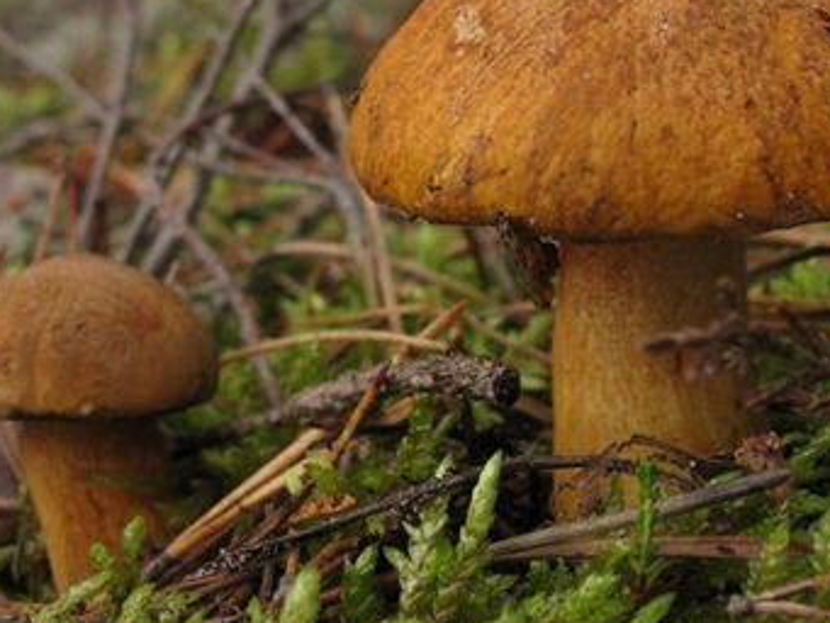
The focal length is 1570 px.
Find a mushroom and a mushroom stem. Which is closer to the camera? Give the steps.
Mushroom: pixel (653, 132), depth ≈ 17.2 cm
Mushroom stem: pixel (621, 358), depth ≈ 20.9 cm
Comparison: 17.2 < 20.9
Closer: mushroom
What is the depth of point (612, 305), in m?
0.21
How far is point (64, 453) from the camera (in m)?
0.22
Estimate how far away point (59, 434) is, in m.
0.22
